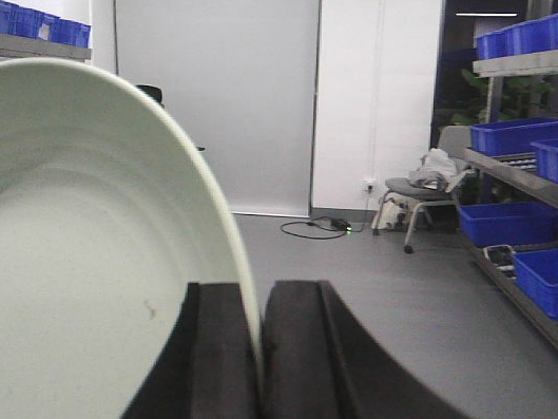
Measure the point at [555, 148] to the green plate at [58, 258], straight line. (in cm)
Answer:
Close to 221.5 cm.
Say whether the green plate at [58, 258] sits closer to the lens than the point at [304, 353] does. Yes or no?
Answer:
no
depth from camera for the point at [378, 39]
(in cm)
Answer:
Its depth is about 380.7 cm.
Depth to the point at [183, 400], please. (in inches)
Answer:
Around 3.1 in.
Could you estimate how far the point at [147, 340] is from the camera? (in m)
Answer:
Close to 0.160 m.
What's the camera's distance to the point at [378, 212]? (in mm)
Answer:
The point at [378, 212] sits about 3840 mm away.
